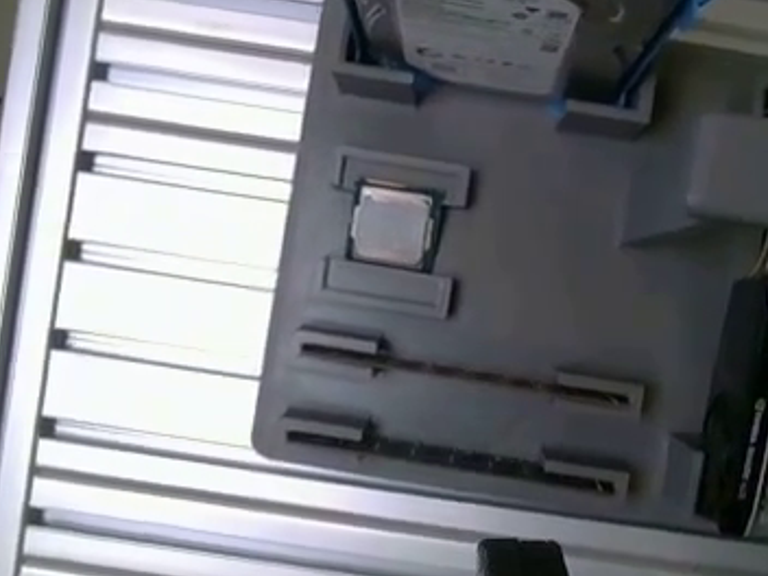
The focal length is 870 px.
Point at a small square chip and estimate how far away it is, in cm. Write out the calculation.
Position in the image: (396, 225)
Edge pixels: (353, 220), (435, 234)
Span in pixels = √((435 − 353)² + (234 − 220)²) = 83 px
Physical span ≈ 3.5 cm
Distance = focal length × physical span / span in pixels = 870 × 3.5 / 83 = 36.7 cm
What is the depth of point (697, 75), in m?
0.373
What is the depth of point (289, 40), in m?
0.377
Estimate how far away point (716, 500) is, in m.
0.320
